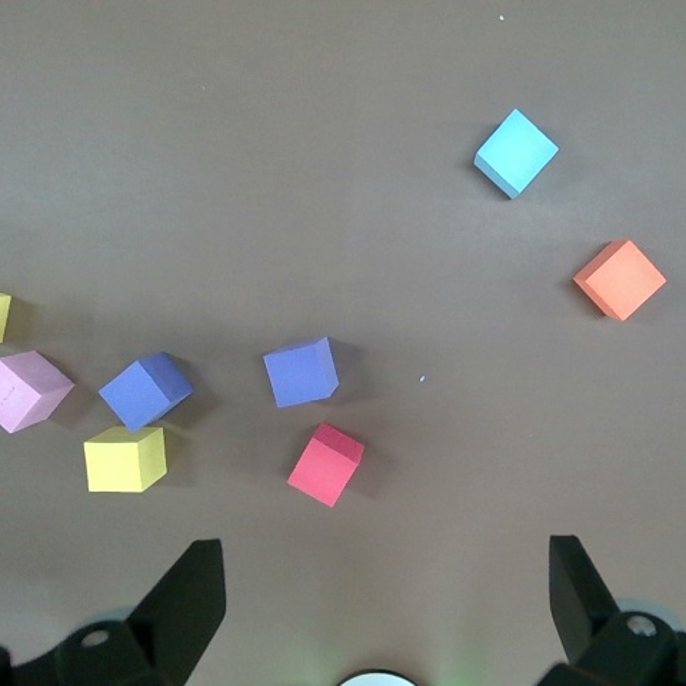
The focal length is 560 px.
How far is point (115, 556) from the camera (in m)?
0.708
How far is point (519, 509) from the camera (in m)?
0.676
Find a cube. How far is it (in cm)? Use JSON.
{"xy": [22, 389], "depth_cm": 60.9}
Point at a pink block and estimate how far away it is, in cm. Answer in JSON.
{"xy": [332, 456], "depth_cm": 61.3}
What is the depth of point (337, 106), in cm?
61.5
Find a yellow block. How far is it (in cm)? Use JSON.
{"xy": [126, 460], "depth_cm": 61.8}
